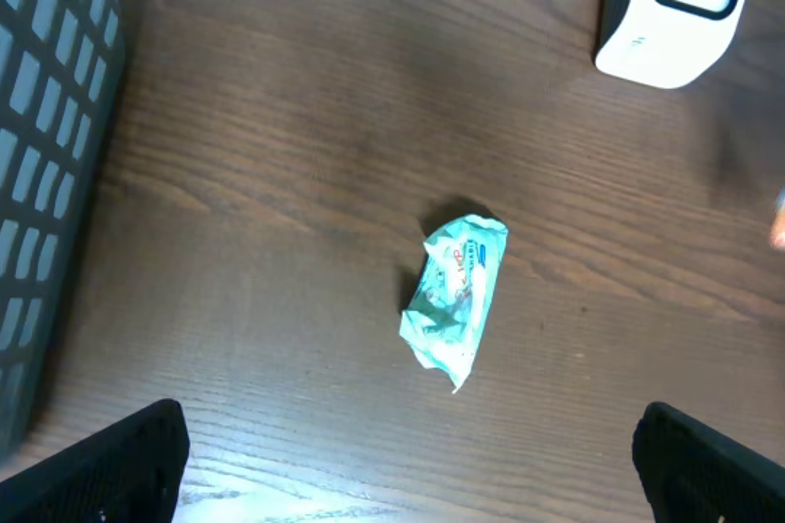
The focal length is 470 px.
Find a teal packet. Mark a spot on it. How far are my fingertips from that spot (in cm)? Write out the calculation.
Where the fingertips would meet: at (403, 429), depth ~ 9.5 cm
Teal packet: at (457, 297), depth ~ 32.4 cm
Forward = object depth - fingertip depth = 32.4 - 9.5 = 22.9 cm
Right of the fingertips ~ 3.5 cm
Down from the fingertips ~ -1.0 cm
Straight-line distance = sqrt(forward**2 + right**2 + down**2) = sqrt(22.9**2 + 3.5**2 + (-1.0)**2) = 23.2 cm
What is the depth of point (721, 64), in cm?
42.9
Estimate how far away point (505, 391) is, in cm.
35.6
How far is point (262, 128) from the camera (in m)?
0.348
